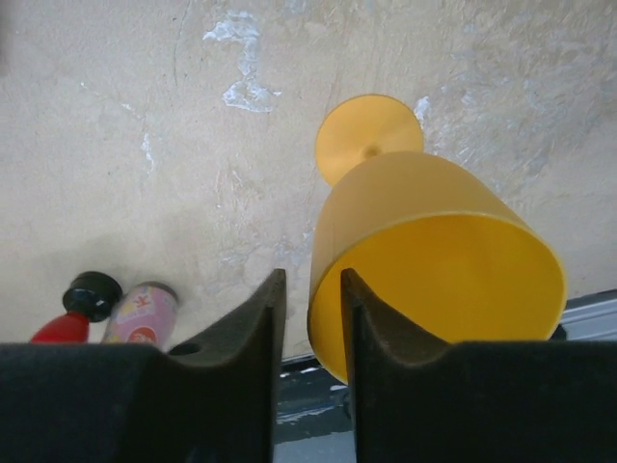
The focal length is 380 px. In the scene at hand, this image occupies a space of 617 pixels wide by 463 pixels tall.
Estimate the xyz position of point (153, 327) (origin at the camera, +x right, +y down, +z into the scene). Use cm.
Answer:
(-12.4, 7.0, 29.0)

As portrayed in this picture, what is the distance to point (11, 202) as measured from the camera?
0.283 metres

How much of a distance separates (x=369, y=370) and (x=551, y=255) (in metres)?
0.071

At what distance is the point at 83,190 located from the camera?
27.8 centimetres

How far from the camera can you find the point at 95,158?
265 mm

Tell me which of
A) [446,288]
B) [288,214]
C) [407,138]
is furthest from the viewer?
[288,214]

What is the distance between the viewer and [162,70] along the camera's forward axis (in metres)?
0.235

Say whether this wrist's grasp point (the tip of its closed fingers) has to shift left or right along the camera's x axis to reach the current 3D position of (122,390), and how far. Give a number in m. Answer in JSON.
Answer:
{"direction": "left", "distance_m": 0.016}

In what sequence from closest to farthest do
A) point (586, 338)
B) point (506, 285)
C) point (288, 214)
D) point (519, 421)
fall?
point (519, 421) → point (506, 285) → point (288, 214) → point (586, 338)

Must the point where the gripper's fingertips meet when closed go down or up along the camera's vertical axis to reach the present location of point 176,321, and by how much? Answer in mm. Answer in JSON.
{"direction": "down", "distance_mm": 63}

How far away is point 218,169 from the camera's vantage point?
0.270m

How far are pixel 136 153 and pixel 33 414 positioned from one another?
263 mm

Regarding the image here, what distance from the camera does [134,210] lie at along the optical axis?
288 mm

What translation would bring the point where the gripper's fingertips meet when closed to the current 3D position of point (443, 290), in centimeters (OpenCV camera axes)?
(5.8, 0.8, 1.8)

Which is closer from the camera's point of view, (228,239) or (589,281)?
(228,239)

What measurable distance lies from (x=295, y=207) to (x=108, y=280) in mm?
173

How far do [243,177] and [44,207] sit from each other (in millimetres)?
157

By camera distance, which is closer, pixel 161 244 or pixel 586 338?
pixel 161 244

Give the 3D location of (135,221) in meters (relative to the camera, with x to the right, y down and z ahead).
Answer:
(-0.140, -0.012, 0.293)

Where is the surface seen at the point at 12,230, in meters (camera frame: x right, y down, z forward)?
(-0.240, -0.005, 0.296)

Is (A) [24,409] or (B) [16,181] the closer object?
(A) [24,409]

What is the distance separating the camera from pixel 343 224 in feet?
0.393

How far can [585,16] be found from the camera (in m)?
0.220

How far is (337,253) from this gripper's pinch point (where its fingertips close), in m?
0.043

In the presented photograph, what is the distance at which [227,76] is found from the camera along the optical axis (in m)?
0.237

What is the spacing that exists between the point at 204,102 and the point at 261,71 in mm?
43

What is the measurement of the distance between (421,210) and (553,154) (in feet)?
0.722
